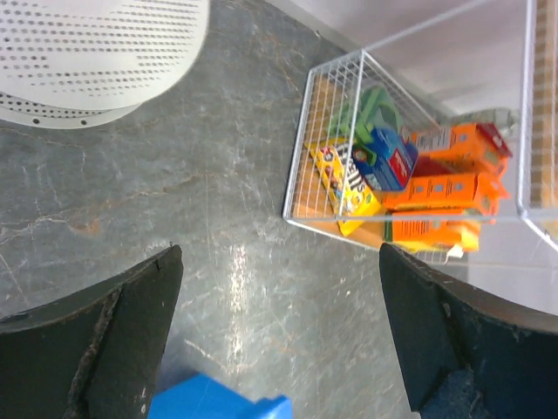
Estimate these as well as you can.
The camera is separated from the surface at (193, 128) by 33 centimeters.
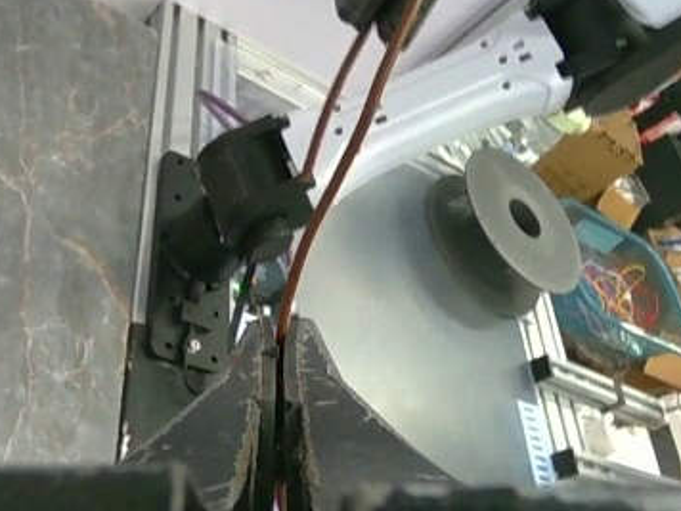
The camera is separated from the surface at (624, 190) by 316 centimeters.
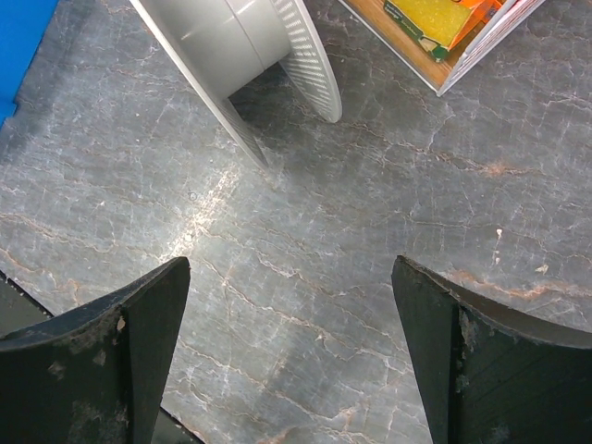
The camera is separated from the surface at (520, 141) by 32 centimeters.
